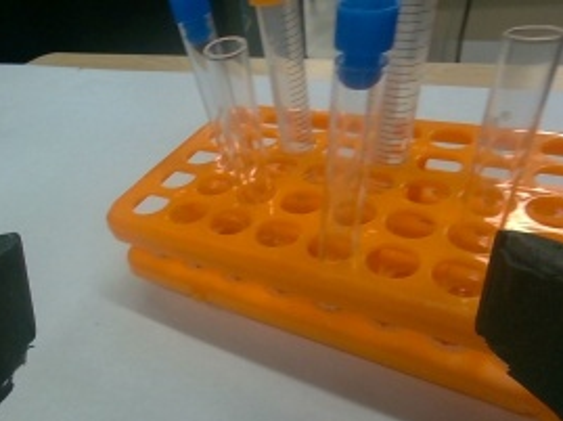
open gripper how much for the graduated tube @ (227, 51)? Best guess: 0.018 metres.
How long would the graduated tube @ (227, 51) be if I held it up to a ruler? It's about 0.068 metres long.
Where along the depth axis is the orange rack, counting from the camera? Looks like 0.152 metres.
